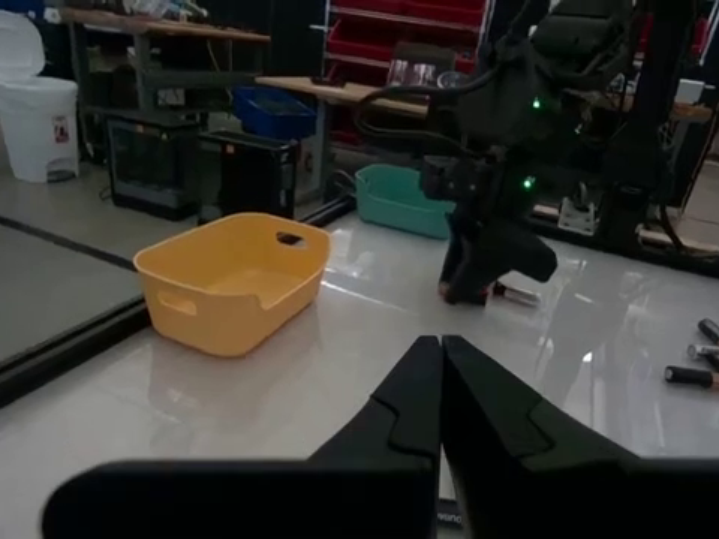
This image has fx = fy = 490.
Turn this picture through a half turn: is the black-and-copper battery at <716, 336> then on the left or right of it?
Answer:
left
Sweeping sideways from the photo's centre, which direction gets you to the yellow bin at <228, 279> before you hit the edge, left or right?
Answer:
left
